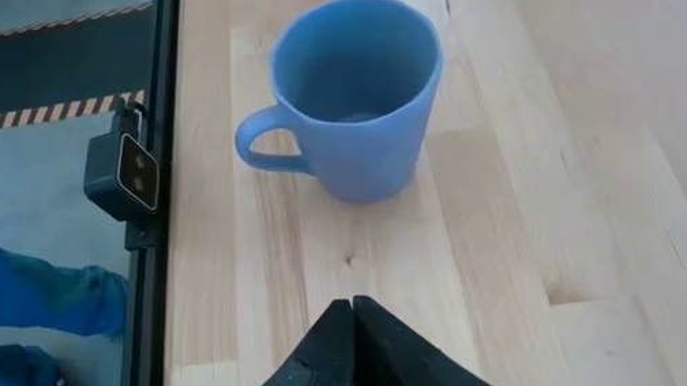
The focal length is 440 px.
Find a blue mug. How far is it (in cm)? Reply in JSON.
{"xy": [357, 98], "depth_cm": 30.0}
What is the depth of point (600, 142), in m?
0.281
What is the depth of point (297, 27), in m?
0.245
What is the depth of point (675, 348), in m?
0.229
